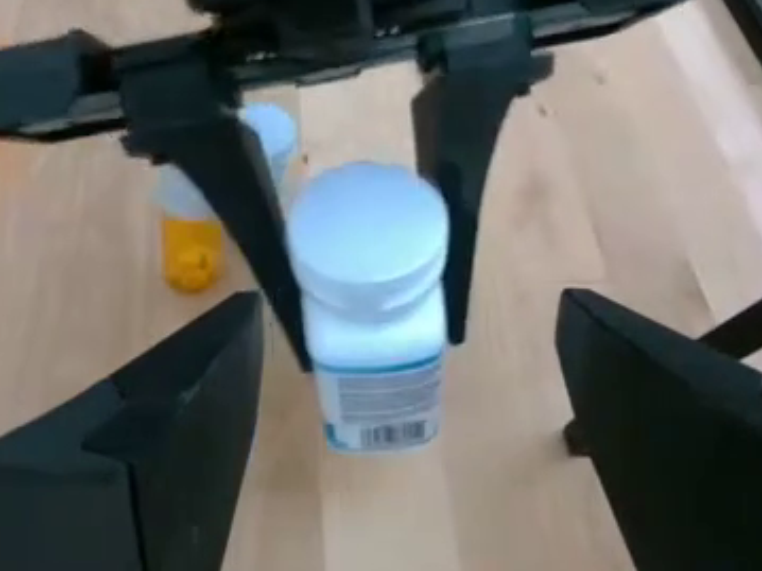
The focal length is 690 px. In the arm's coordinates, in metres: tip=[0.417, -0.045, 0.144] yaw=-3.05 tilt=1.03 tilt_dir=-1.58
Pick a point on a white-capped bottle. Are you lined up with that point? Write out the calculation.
White-capped bottle: at (372, 313)
Going straight down, the gripper lands at: (295, 533)
Offset right in the picture ≈ 0.006 m
Offset up in the picture ≈ 0.028 m
Picture right, in the arm's axes = (cos(yaw), sin(yaw)) = (cos(-3.05), sin(-3.05)) = (-0.996, -0.091)
Picture up, in the arm's axes = (-sin(yaw), cos(yaw)) = (0.091, -0.996)
Move = offset right · picture right + offset up · picture up = 0.006 · (-0.996, -0.091) + 0.028 · (0.091, -0.996) = (-0.003, -0.028) m
Target = tip + move = (0.417, -0.045) + (-0.003, -0.028) = (0.414, -0.073) m
Distance to move = √((-0.003)² + (-0.028)²) = 0.028 m
Lined up (within 0.02 m)? 0.028 ≥ 0.02, so no
